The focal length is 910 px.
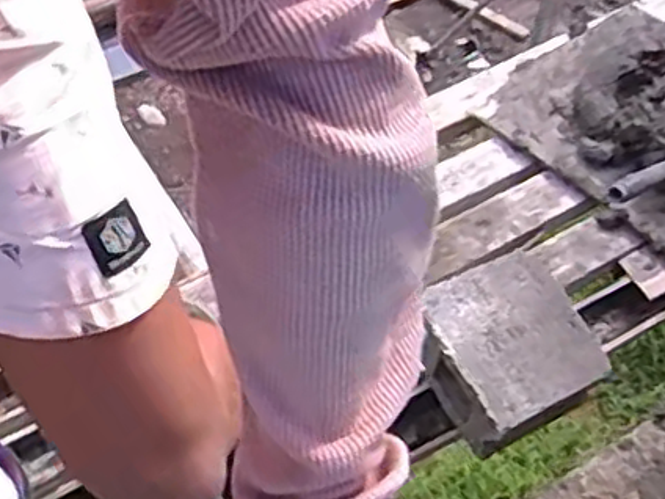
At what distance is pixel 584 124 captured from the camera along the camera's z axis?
1.516 metres

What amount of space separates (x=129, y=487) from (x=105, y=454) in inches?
1.04

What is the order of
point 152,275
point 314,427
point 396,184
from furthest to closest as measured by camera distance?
1. point 152,275
2. point 314,427
3. point 396,184

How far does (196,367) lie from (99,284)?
0.345 ft

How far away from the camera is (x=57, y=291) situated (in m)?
0.499

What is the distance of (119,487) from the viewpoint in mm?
564

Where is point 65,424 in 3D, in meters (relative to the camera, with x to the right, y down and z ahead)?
(-0.162, 0.106, 0.556)

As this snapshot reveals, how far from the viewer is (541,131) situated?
1529 millimetres

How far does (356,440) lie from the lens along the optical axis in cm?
40.2

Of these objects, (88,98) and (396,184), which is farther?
(88,98)

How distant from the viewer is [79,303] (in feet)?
1.649

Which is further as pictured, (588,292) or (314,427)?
(588,292)

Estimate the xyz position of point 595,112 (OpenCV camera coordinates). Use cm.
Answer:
(44.0, -23.1, 152.2)

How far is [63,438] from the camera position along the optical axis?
560 mm

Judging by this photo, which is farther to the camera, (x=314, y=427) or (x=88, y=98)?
(x=88, y=98)

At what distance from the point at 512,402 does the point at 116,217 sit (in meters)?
0.699

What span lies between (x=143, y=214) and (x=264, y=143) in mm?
220

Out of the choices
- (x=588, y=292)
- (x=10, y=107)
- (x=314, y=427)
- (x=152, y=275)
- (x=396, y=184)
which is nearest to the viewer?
(x=396, y=184)

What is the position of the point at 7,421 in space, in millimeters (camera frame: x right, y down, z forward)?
(-424, 223, 1192)

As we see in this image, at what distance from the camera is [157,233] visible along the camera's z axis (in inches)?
21.15

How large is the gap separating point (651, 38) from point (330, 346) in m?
1.388

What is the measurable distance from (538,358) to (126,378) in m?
0.699

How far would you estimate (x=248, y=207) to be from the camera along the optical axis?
1.171 ft
